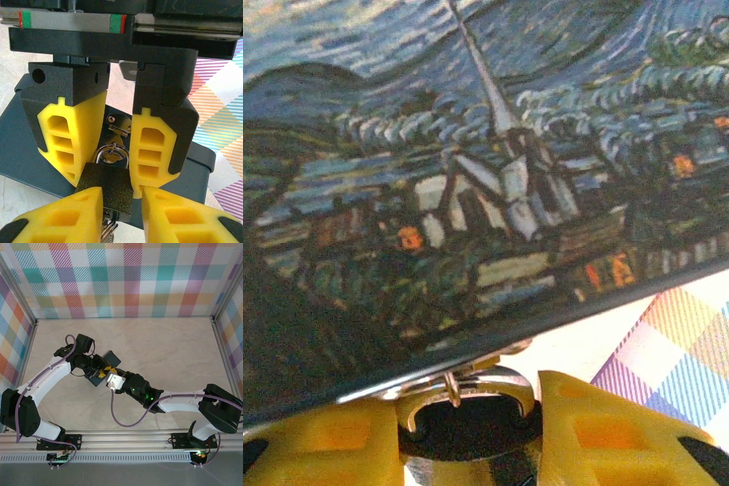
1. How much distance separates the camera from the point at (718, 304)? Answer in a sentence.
It's about 67.9 cm away.
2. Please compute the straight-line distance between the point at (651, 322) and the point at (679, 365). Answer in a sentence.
They're about 8.5 cm apart.
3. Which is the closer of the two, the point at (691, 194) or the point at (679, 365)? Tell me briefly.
Looks like the point at (691, 194).
